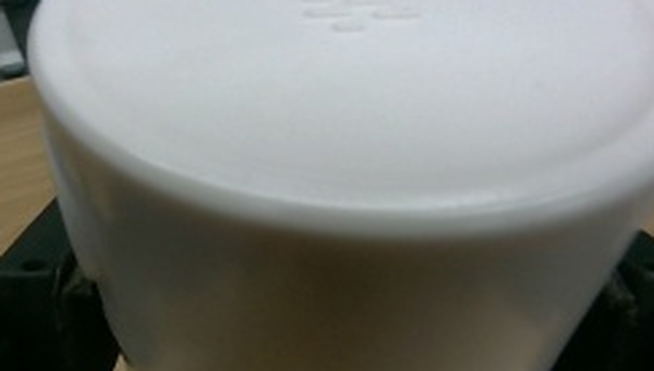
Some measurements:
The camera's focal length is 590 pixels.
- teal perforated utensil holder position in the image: No teal perforated utensil holder in view
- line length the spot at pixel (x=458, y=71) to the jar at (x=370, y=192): 21mm
